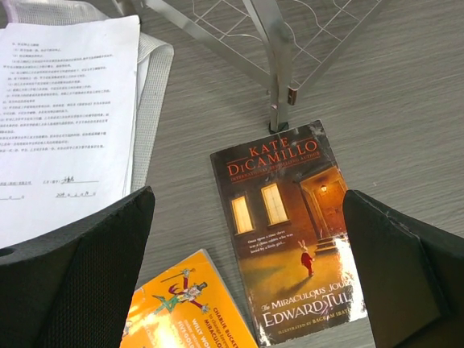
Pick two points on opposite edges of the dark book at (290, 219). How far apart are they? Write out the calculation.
True size ~ 19.4 cm
Opposite edges: (269, 136), (319, 330)
Size in pixels = sqrt((319 - 269)**2 + (330 - 136)**2) = 200 px
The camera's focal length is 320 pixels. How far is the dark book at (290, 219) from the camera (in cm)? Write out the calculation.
Distance from the camera = focal length * true size / size in pixels = 320 * 19.4 / 200 = 31.0 cm
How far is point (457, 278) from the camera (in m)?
0.07
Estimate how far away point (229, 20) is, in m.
0.38
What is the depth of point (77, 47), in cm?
41.2
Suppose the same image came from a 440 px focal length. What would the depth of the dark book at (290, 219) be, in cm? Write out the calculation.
Distance from the camera = focal length * true size / size in pixels = 440 * 19.4 / 200 = 42.7 cm
